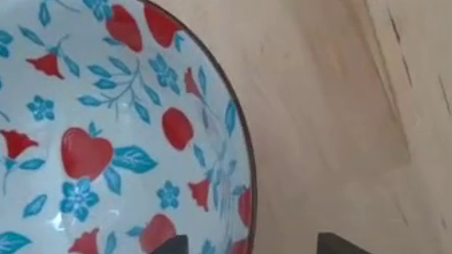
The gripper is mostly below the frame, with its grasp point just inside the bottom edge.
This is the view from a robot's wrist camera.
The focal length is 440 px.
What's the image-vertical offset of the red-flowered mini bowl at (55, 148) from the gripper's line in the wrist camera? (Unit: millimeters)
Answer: up by 10
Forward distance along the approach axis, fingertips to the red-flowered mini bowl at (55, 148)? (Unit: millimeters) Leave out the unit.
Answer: 56
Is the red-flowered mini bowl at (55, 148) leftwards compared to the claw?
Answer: yep
